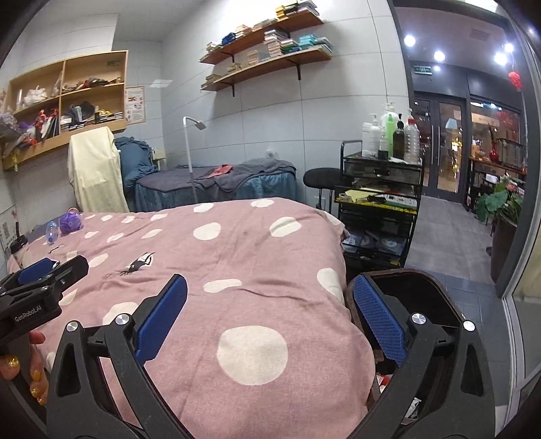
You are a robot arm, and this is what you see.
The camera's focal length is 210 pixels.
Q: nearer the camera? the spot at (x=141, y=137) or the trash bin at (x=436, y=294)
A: Looks like the trash bin at (x=436, y=294).
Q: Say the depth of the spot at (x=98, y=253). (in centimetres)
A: The spot at (x=98, y=253) sits about 44.9 centimetres away.
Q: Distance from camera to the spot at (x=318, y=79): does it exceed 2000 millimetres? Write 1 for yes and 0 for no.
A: 0
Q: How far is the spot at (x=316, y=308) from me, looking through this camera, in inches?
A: Around 8.7 inches.
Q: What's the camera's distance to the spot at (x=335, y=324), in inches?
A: The depth is 7.9 inches.
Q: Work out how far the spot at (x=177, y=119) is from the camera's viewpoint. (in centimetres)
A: I'd say 234.8 centimetres.
